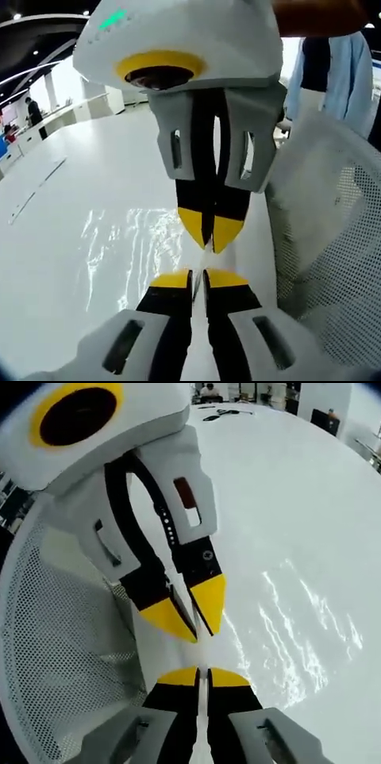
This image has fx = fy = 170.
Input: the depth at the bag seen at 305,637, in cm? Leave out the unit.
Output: 15.5
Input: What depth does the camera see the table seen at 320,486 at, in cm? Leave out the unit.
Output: 25.3
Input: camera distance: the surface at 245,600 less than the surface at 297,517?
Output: Yes
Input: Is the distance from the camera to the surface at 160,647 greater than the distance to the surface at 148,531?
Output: No
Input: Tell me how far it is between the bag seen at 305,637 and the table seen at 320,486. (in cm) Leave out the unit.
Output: 33.2
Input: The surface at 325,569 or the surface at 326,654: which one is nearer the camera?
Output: surface at 326,654
